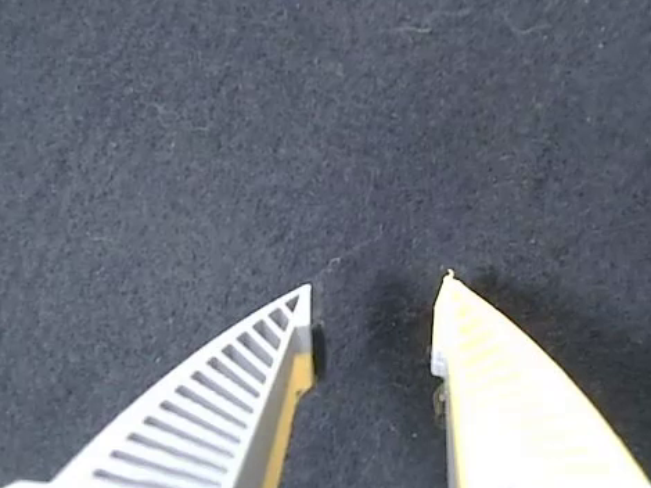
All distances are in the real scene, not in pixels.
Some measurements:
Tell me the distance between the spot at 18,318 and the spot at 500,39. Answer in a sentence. That's roughly 5.1 inches.
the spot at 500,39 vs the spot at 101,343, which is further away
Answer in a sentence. My answer is the spot at 101,343.
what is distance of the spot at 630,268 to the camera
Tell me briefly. 4.7 inches, roughly.
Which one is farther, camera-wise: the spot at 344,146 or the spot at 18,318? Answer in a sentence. The spot at 18,318 is the farther one.
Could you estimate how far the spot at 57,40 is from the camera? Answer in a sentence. It's roughly 6.0 inches from the lens.
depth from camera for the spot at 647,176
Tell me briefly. Close to 4.6 inches.
